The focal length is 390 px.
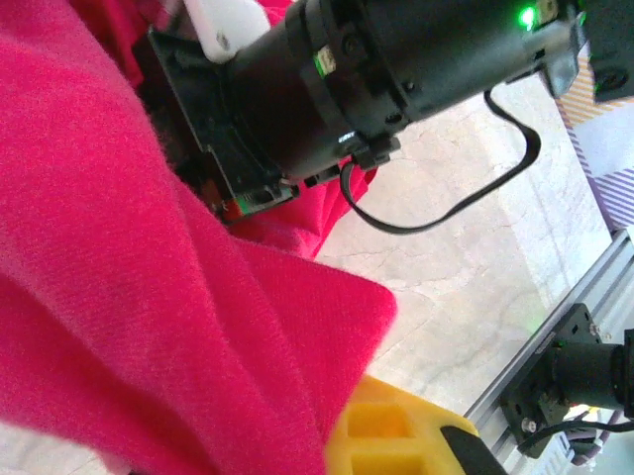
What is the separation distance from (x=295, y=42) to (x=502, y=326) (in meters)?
0.365

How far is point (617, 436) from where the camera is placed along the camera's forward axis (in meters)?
0.475

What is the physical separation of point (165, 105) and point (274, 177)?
0.045 m

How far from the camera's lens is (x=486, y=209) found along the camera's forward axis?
1.361 feet

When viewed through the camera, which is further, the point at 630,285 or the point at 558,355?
the point at 630,285

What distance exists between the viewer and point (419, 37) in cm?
10.7

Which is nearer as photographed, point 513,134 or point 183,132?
point 183,132

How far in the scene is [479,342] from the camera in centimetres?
36.8

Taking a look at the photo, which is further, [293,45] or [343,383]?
[293,45]

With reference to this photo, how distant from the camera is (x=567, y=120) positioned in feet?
1.949

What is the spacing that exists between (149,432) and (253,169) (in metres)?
0.097

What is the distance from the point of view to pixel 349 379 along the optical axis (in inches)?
2.68

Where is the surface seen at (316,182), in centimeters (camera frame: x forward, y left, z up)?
(17.5, -0.2, 2.5)

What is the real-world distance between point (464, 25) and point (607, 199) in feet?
2.110

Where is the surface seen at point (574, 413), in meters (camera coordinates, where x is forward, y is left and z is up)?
(0.397, -0.271, -0.180)

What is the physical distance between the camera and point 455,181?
396 millimetres

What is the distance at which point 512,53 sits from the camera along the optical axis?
0.106 meters
